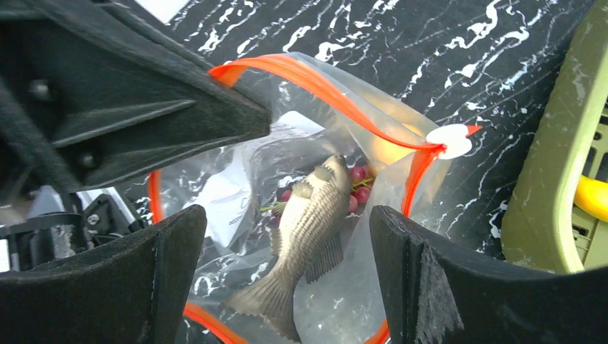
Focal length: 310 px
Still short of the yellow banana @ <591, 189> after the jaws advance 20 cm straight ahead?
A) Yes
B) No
B

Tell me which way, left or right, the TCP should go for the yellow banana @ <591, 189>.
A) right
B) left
A

